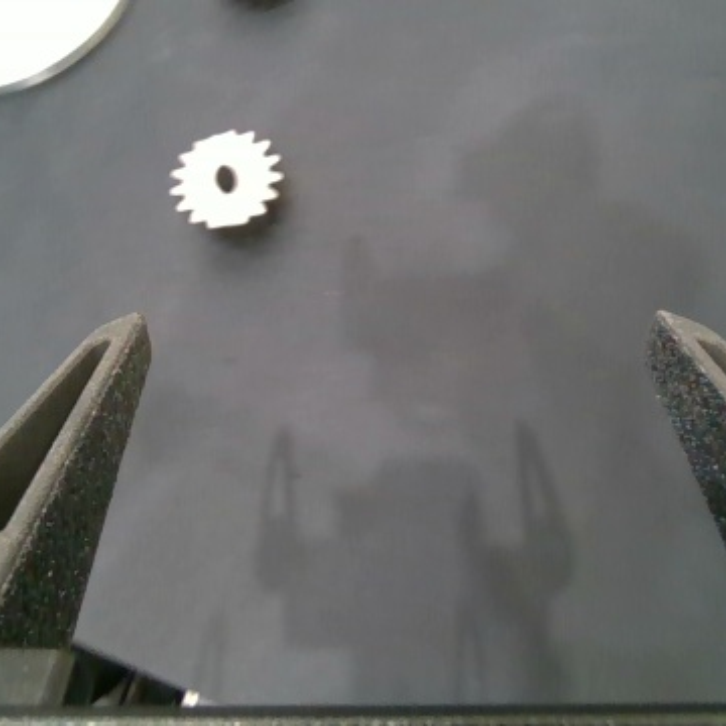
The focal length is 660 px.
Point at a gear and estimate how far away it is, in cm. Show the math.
Location: (228, 174)
Edge pixels: (176, 195), (273, 167)
Size in the image = √((273 - 176)² + (195 - 167)²) = 101 px
Physical size ≈ 4.4 cm
Depth = focal length · physical size / size in the image = 660 · 4.4 / 101 = 28.8 cm
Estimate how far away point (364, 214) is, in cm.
29.5
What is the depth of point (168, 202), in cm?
30.5
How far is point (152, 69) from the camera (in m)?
0.314
